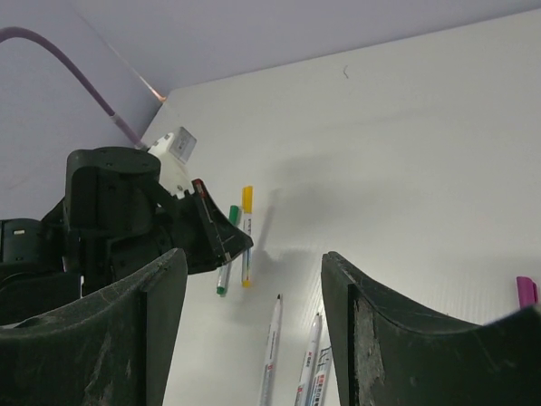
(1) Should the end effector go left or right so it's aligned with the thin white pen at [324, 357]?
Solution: right
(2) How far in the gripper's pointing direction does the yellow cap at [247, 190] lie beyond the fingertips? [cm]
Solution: 29.6 centimeters
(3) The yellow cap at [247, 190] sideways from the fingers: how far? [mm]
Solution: left: 29 millimeters
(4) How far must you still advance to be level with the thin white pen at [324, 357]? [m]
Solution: 0.035 meters
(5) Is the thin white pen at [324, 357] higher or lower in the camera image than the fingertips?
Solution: lower
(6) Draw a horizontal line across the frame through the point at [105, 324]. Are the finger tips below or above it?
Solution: above
